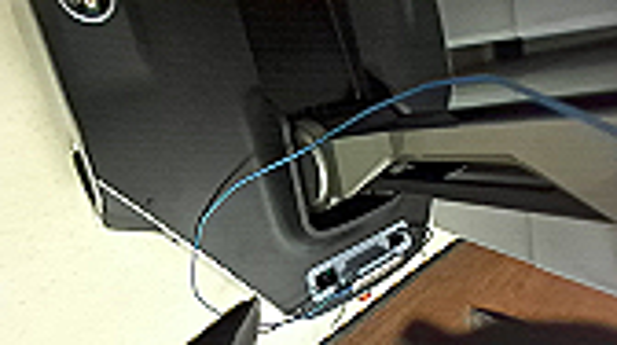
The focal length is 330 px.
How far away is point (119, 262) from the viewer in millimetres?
667

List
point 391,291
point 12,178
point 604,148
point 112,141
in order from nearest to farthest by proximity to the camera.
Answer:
point 604,148 → point 112,141 → point 12,178 → point 391,291

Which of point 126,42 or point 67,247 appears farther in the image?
point 67,247

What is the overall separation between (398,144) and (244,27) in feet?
0.976

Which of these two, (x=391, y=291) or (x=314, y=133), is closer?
(x=314, y=133)

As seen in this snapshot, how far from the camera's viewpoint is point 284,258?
0.476 metres

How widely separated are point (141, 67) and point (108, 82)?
0.040 meters

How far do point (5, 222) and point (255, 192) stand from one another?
47.1cm

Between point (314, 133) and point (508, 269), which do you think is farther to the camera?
point (508, 269)

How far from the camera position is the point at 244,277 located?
446 mm

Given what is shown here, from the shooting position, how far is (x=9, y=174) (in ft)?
1.860

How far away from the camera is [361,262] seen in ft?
1.782

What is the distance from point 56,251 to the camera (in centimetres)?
61.6

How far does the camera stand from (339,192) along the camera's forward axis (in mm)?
404

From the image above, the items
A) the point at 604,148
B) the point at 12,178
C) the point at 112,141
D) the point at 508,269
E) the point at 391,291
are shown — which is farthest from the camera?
the point at 508,269

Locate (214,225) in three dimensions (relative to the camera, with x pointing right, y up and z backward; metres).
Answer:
(-0.120, -0.069, -0.427)

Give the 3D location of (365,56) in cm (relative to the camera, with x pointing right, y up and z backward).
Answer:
(9.5, 19.4, -55.7)

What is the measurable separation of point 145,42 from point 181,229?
0.748 ft

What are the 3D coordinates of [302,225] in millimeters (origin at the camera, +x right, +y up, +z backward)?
(-8, -73, -457)

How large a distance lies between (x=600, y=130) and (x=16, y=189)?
2.535ft

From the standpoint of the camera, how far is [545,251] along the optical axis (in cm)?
91.3

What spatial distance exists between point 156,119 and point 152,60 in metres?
0.070

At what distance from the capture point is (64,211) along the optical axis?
0.613m
